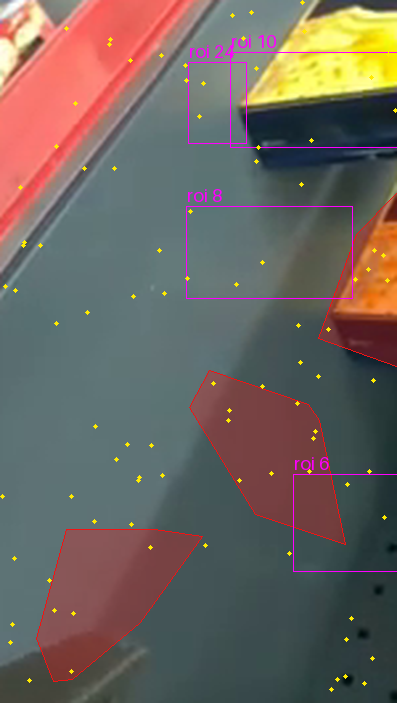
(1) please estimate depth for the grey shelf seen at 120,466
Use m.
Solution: 0.346 meters
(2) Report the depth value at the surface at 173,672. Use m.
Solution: 0.378 meters
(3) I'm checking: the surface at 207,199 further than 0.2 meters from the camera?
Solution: yes
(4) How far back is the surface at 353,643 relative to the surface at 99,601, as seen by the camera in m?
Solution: 0.150 meters
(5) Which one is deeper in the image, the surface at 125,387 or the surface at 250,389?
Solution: the surface at 250,389
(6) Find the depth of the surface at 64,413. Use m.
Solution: 0.320 meters
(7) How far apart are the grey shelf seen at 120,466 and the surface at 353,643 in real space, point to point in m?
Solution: 0.213 meters
